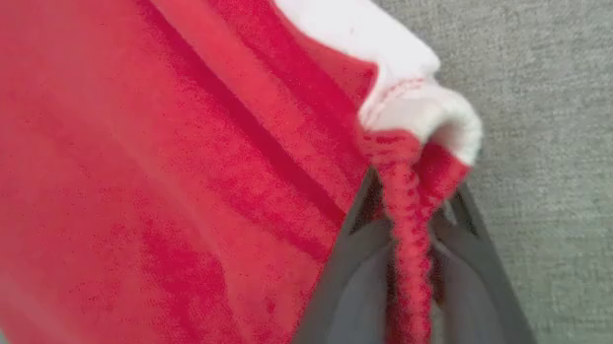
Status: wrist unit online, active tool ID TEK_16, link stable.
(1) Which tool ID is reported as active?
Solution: TEK_16
(2) For the spot at (264, 193) and the spot at (380, 232), how much farther from the camera is the first, in centimetres?
Solution: 5.1 cm.
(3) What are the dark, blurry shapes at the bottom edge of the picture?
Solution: They are the fingers or jaws of the gripper.
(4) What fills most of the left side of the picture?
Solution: Red fabric
(5) How far away does the spot at (177, 150) sit from the point where this was shot, in centimetres?
Solution: 14.8 cm.
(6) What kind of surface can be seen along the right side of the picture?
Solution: It is a grey surface with a woven, fabric-like texture.
(7) camera to the spot at (579, 80) distance pls
In centimetres, please.
Solution: 9.2 cm.
(8) How much distance separates the camera from the garment at (138, 158), in centimetres?
Solution: 16.0 cm.
